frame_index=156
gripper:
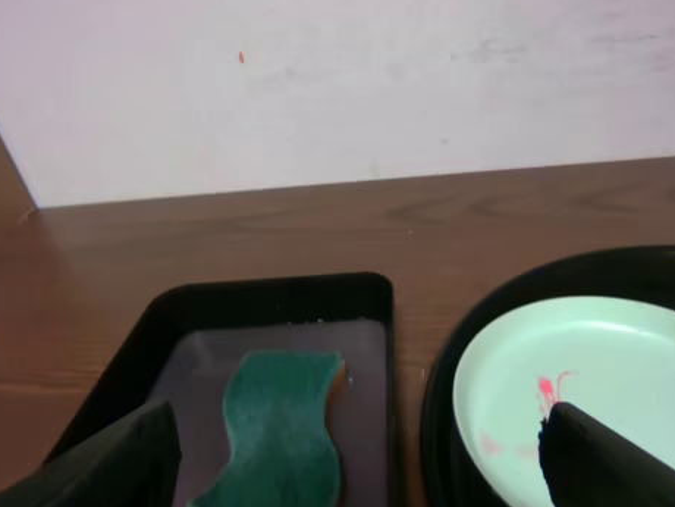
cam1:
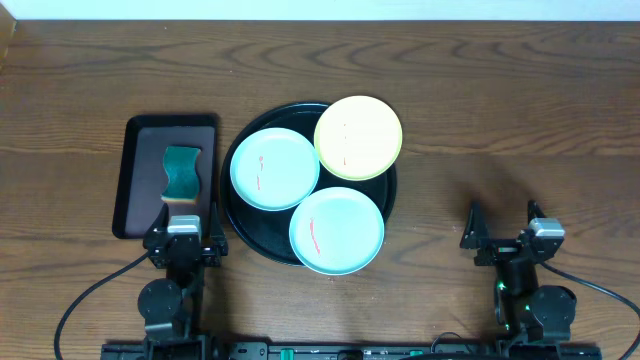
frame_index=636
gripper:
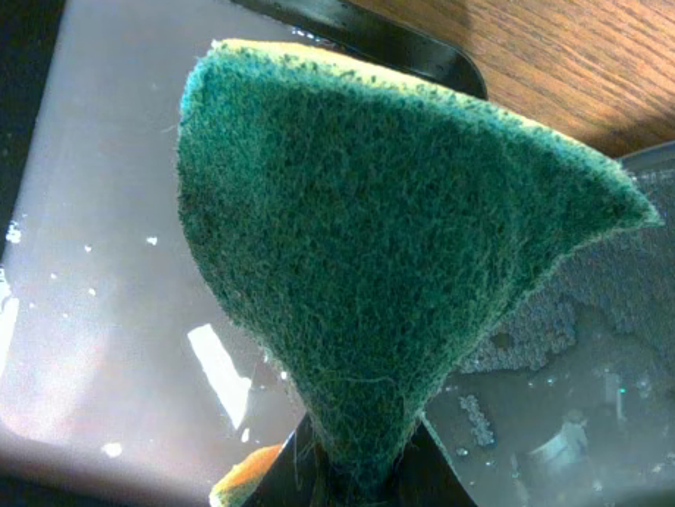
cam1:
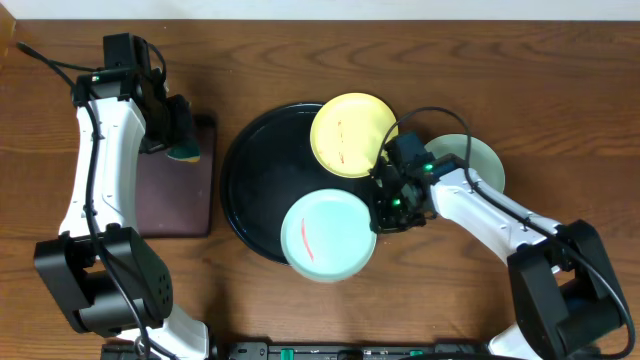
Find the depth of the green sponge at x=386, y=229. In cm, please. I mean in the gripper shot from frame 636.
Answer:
6.4 centimetres.
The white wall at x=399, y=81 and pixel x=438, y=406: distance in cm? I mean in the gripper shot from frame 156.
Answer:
39.3 centimetres.
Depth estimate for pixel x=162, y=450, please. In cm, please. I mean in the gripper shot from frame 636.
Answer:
25.1 centimetres.
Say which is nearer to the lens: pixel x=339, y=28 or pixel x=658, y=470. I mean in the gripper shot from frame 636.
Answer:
Pixel x=339, y=28.
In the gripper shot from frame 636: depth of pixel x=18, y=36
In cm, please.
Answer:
19.0 centimetres.
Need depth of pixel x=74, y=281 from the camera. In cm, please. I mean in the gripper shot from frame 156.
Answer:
51.0 centimetres.
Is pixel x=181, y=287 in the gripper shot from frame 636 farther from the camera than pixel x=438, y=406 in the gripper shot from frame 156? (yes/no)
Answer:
No.
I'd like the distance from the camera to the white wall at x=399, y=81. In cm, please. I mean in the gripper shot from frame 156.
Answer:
54.6 centimetres.
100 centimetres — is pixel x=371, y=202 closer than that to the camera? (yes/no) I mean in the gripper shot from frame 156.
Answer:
Yes.
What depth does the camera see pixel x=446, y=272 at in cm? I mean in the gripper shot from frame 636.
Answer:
6.5 centimetres.
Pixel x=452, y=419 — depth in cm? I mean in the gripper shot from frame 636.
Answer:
25.5 centimetres.
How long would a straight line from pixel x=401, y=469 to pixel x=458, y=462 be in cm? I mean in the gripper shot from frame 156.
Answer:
3.3 centimetres.
